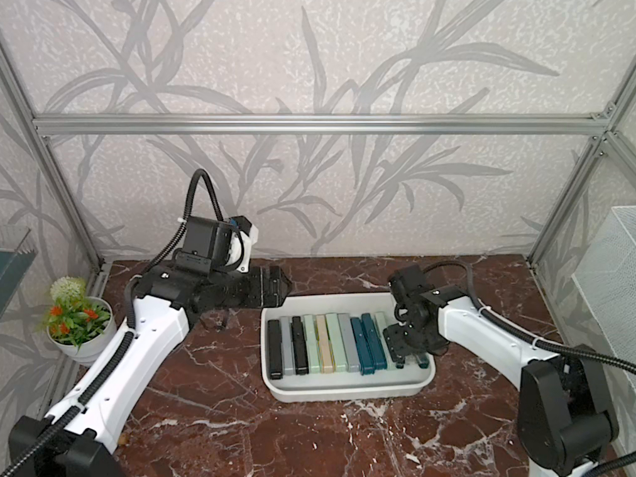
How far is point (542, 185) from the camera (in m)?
1.107
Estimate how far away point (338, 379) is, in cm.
98.8
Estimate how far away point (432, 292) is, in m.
0.720
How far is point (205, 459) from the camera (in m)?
0.891
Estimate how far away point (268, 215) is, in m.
1.167
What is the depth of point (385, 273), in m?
1.205
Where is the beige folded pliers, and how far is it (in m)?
(327, 362), 0.991 m
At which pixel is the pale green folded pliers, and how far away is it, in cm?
(333, 322), 106.0 cm
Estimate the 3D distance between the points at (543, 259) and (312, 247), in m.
0.621
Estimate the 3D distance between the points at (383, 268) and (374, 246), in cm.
7.5
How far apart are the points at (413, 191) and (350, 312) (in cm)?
33.2
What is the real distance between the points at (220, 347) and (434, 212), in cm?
63.1
